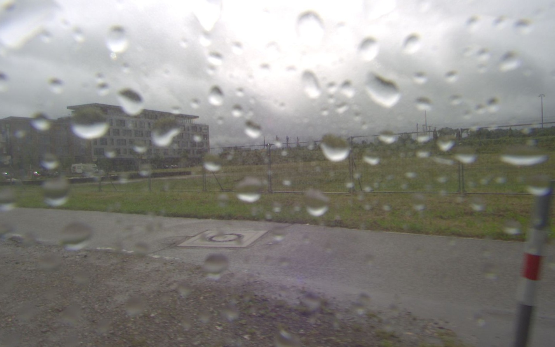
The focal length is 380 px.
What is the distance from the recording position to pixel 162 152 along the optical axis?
18.4 metres

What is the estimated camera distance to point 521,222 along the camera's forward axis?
22.1 ft

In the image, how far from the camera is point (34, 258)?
6538mm

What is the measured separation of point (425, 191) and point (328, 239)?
8925 mm

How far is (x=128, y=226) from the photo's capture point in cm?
896

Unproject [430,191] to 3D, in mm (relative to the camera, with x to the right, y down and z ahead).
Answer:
(5300, 611, 13156)

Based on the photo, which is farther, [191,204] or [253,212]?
[191,204]

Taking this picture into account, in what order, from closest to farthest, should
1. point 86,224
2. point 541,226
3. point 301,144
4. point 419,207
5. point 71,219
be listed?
point 541,226 < point 419,207 < point 86,224 < point 71,219 < point 301,144

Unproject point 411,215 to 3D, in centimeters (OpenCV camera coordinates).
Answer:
(281, 85, 799)

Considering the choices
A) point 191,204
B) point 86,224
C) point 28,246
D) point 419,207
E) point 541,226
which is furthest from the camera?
point 191,204

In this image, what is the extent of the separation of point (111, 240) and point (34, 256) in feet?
4.18

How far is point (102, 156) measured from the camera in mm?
20281

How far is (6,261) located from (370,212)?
23.4ft

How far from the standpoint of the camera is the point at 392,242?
240 inches

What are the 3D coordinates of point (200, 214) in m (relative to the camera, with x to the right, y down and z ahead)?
(-1.92, 1.00, 9.59)

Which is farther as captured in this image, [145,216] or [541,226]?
[145,216]

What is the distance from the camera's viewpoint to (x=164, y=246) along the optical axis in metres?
6.49

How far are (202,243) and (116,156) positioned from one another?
48.8 ft

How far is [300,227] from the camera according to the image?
7570mm

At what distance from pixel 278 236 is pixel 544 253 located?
13.1 ft

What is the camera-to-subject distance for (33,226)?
962 centimetres

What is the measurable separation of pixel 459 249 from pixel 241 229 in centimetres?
397

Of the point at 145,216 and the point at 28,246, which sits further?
the point at 145,216
